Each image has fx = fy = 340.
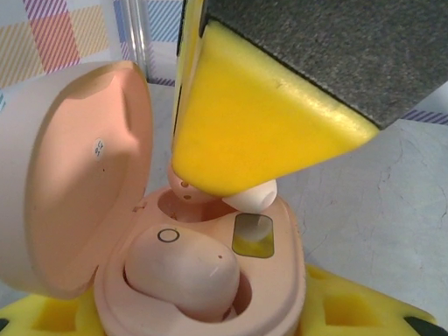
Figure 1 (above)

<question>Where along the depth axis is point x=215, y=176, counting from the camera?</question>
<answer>about 7.4 cm</answer>
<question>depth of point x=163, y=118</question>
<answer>about 58.8 cm</answer>
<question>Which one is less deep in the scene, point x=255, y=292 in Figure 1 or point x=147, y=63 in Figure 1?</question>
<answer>point x=255, y=292 in Figure 1</answer>
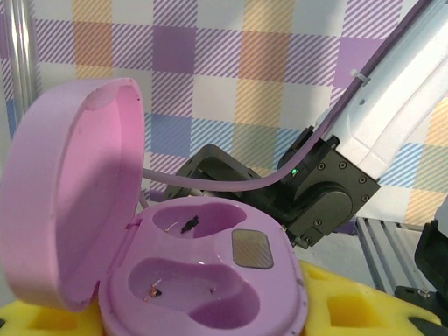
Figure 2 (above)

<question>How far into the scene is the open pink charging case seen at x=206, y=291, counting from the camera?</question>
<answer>about 6.6 cm</answer>
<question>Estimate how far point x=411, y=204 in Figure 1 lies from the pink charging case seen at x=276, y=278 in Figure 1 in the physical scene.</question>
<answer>about 37.1 cm</answer>
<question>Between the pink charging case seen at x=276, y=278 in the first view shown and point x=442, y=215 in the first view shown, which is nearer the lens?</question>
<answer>the pink charging case seen at x=276, y=278 in the first view shown</answer>
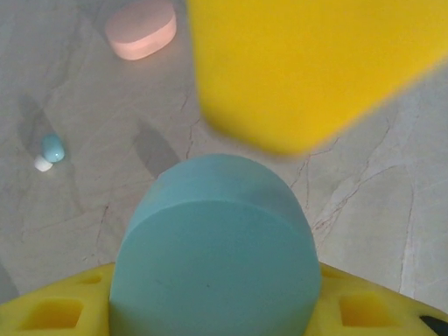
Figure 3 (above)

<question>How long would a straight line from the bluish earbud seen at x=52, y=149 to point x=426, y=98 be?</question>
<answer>about 27.3 cm</answer>
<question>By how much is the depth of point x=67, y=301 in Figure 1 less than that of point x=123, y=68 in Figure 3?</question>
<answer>20.2 cm</answer>
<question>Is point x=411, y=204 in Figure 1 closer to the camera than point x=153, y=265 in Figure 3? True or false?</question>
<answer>false</answer>
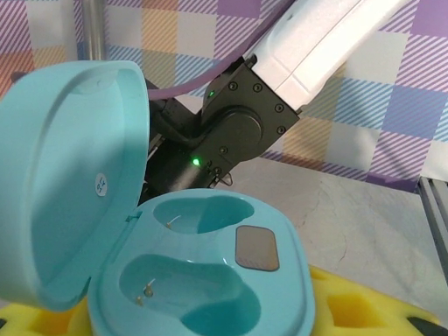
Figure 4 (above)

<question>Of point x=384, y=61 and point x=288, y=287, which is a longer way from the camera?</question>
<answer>point x=384, y=61</answer>
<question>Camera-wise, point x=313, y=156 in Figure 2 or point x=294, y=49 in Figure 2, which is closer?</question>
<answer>point x=313, y=156 in Figure 2</answer>
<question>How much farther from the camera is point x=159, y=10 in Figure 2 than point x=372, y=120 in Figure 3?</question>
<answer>39.0 cm</answer>
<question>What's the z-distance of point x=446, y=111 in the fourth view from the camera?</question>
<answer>about 62.2 cm</answer>
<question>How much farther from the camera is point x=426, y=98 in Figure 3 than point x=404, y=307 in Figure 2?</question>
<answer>19.3 cm</answer>
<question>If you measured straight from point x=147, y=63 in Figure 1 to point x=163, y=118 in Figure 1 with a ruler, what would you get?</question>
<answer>about 27.7 cm</answer>
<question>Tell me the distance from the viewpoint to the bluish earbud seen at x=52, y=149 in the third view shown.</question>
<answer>about 23.1 cm</answer>
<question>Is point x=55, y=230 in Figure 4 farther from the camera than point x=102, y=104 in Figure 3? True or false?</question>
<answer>false</answer>
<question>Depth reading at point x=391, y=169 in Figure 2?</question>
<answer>about 67.1 cm</answer>
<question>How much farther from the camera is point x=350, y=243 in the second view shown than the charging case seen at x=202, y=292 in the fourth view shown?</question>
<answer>54.9 cm</answer>
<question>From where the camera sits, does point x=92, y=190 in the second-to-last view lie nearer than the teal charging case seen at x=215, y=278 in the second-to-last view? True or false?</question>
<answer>false</answer>
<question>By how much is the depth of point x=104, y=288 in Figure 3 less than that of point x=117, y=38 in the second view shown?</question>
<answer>60.3 cm</answer>
